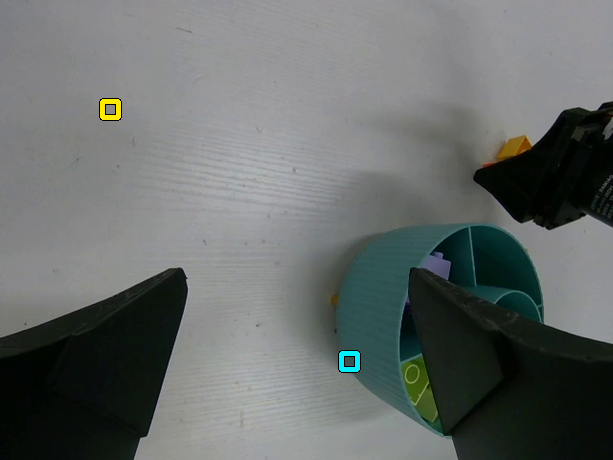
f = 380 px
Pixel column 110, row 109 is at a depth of 24 cm.
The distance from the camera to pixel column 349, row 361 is 28 cm.
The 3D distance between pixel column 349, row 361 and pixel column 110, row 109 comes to 24 cm.
